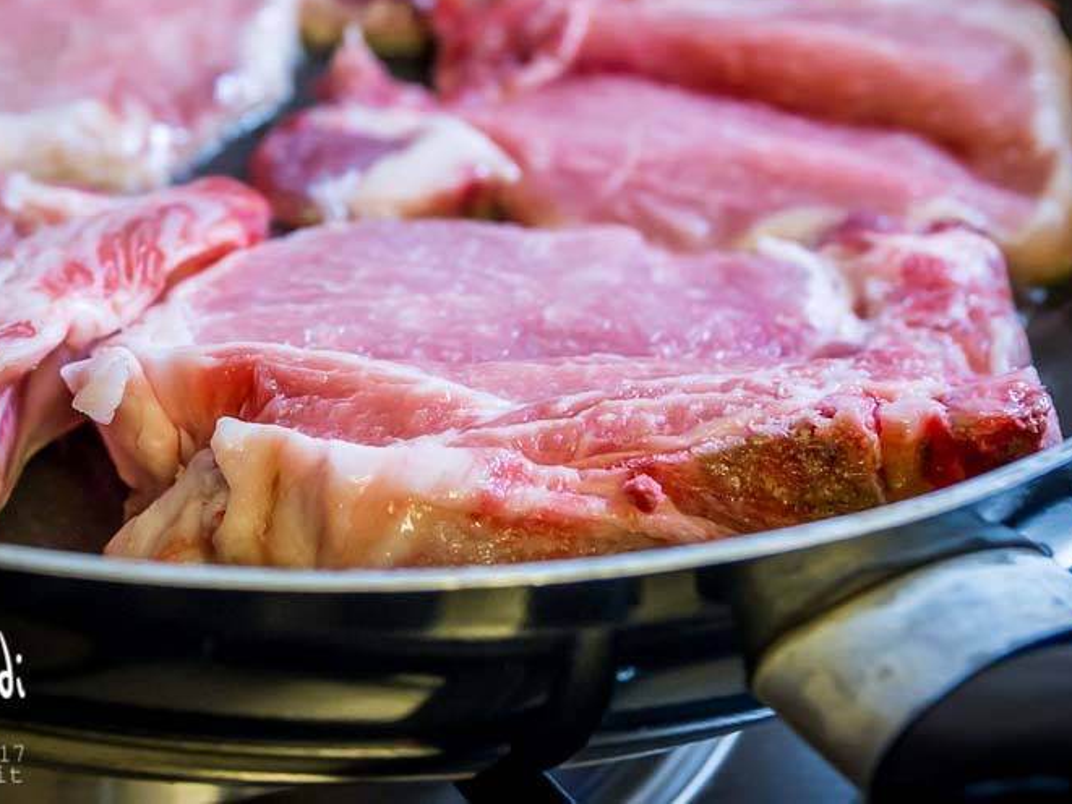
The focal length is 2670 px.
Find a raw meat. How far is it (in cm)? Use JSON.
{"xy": [550, 393], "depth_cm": 38.3}
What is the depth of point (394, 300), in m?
0.410
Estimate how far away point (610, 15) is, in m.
0.494
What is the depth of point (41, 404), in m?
0.397
